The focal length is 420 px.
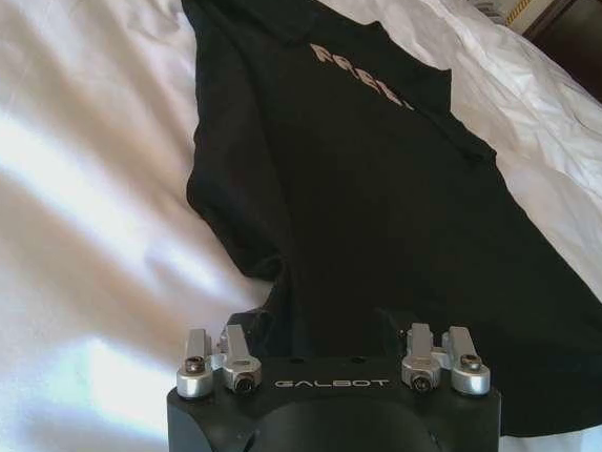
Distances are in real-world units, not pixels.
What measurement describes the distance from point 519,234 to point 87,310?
0.483 metres

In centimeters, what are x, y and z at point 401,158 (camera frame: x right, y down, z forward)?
(11.2, -7.5, 46.1)

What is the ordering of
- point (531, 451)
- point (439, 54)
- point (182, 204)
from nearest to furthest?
point (182, 204), point (531, 451), point (439, 54)

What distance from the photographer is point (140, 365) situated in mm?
173

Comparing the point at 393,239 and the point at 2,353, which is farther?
the point at 393,239

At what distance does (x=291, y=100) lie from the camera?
410 mm

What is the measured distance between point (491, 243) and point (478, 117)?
16.94 inches

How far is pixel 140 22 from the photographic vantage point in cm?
35.1

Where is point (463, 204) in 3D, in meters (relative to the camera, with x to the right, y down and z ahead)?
(0.186, -0.025, 0.473)

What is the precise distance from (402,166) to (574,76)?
2.021 metres

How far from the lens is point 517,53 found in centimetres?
118.4

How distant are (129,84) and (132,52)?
0.147ft

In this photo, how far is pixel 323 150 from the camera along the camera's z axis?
38.4 centimetres

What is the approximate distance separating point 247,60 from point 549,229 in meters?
0.467

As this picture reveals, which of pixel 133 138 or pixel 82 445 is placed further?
pixel 133 138

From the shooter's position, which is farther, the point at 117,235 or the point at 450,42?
the point at 450,42

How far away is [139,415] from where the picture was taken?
0.538 ft

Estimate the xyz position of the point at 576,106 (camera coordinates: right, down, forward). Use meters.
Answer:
(0.755, -0.327, 1.133)

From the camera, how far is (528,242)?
0.499m

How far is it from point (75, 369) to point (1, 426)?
2.8 cm

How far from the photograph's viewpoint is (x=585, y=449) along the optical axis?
0.355 metres

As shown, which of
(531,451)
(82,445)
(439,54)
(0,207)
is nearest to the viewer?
(82,445)

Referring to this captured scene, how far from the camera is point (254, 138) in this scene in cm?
30.2
